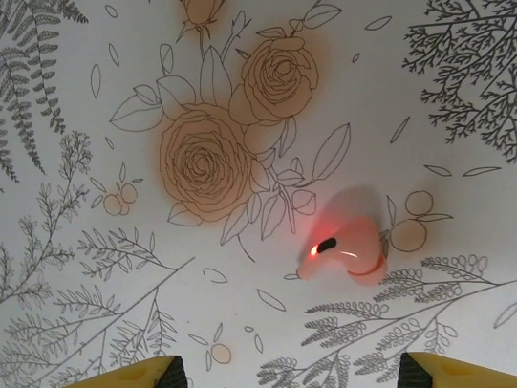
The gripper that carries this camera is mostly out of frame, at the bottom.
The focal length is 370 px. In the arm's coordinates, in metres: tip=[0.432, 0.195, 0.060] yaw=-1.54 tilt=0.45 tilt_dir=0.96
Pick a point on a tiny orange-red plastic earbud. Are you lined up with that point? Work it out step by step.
Tiny orange-red plastic earbud: pixel (355, 246)
Spot straight below the gripper: (336, 307)
Gap right in the picture: about 0.008 m
Gap up in the picture: about 0.023 m
Picture right, in the arm's axes = (cos(yaw), sin(yaw)) = (cos(-1.54), sin(-1.54)) = (0.031, -1.000)
Picture up, in the arm's axes = (-sin(yaw), cos(yaw)) = (1.000, 0.031)
Move = gap right * picture right + gap up * picture up = 0.008 * (0.031, -1.000) + 0.023 * (1.000, 0.031) = (0.023, -0.007) m
New position = tip + move = (0.432, 0.195) + (0.023, -0.007) = (0.455, 0.188) m
Distance to move = sqrt(0.023^2 + (-0.007)^2) = 0.024 m
Lined up (within 0.02 m)? 0.024 >= 0.02, so no
